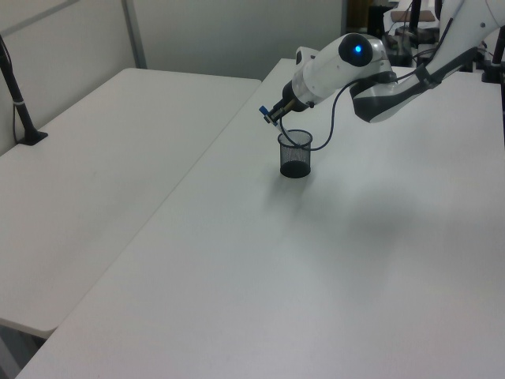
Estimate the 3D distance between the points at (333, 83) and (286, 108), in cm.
16.8
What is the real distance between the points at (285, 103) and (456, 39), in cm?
38.0
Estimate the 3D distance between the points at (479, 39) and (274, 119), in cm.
45.1
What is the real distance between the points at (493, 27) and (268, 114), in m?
0.488
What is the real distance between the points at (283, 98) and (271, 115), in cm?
5.1
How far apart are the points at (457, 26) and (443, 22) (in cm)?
3.0
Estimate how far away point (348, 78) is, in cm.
95.2
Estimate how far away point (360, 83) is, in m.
0.998
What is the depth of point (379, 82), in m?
0.982
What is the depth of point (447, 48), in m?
0.895
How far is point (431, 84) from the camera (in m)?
0.945
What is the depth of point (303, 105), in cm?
108.3
